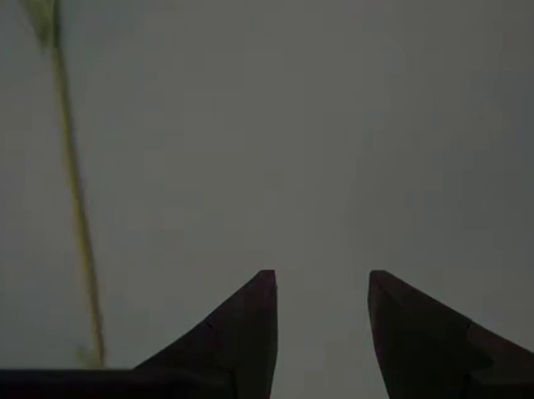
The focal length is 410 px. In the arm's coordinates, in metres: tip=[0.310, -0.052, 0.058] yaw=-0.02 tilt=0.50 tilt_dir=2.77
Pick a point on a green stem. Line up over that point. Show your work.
Green stem: pixel (72, 178)
Going straight down, the gripper lands at: (384, 236)
Gap right in the picture: about -0.181 m
Gap up in the picture: about 0.015 m
Picture right, in the arm's axes = (cos(yaw), sin(yaw)) = (cos(-0.02), sin(-0.02)) = (1.000, -0.020)
Picture up, in the arm's axes = (-sin(yaw), cos(yaw)) = (0.020, 1.000)
Move = gap right * picture right + gap up * picture up = -0.181 * (1.000, -0.020) + 0.015 * (0.020, 1.000) = (-0.181, 0.019) m
Goal = tip + move = (0.310, -0.052) + (-0.181, 0.019) = (0.129, -0.033) m
Length of the move = sqrt((-0.181)^2 + 0.019^2) = 0.182 m
Lined up before moving (within 0.02 m)? 0.182 >= 0.02, so no
